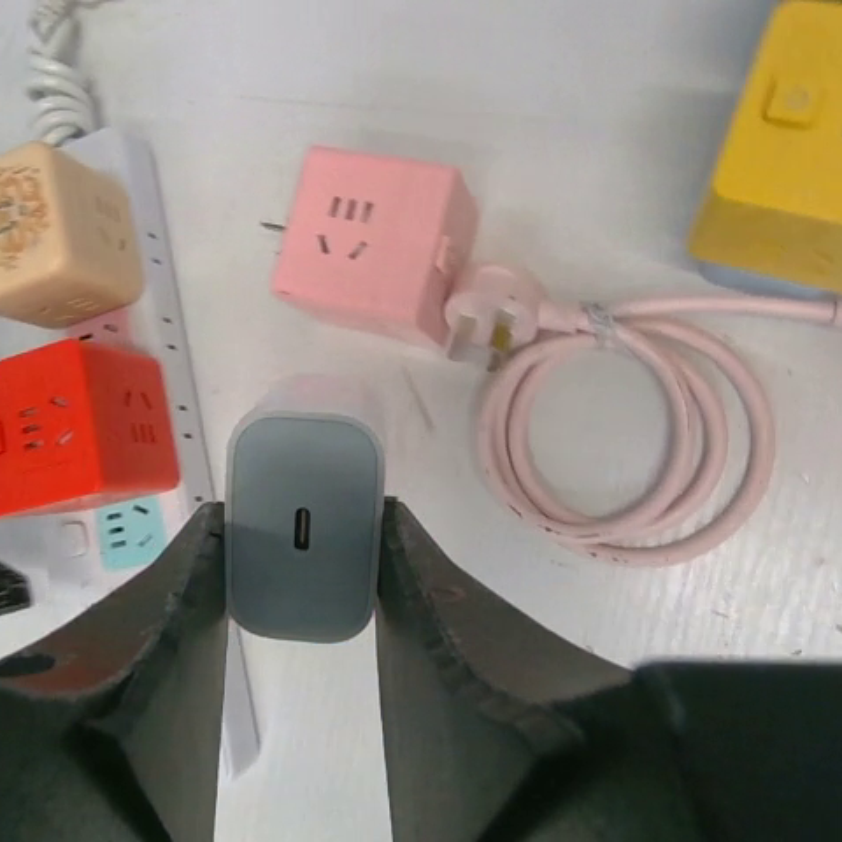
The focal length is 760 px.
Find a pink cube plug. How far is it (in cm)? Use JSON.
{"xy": [379, 228], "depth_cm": 27.4}
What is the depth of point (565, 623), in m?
0.300
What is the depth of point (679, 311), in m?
0.286
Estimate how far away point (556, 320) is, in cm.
28.6
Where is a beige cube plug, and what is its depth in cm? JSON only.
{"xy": [44, 249], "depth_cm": 28.8}
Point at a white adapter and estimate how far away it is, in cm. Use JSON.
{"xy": [302, 539], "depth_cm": 13.1}
